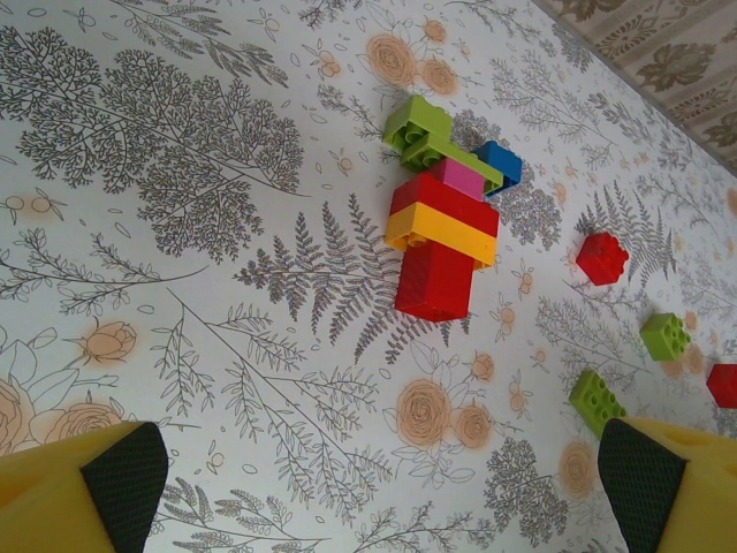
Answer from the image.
### I'm checking: point x=266, y=509 further than 11 cm from the camera?
1. Yes 2. No
1. Yes

### Which one is farther, camera-wise: point x=537, y=154 or the red brick near x=437, y=280?
1. the red brick near x=437, y=280 2. point x=537, y=154
2. point x=537, y=154

### Say the depth of point x=114, y=281.
1. 20.5 cm 2. 5.4 cm 3. 10.5 cm
1. 20.5 cm

### distance camera point x=215, y=389
1. 21.8 cm 2. 14.3 cm
1. 21.8 cm

### please estimate depth for point x=623, y=165
1. 43.8 cm 2. 26.1 cm 3. 15.6 cm
1. 43.8 cm

### depth of point x=195, y=142
1. 23.4 cm 2. 48.8 cm
1. 23.4 cm

### point x=90, y=278 further than 30 cm from cam
1. Yes 2. No
2. No

### Could you work out the distance between the red brick near x=437, y=280 and point x=537, y=154?
1. 4.6 cm 2. 9.3 cm 3. 18.6 cm
3. 18.6 cm

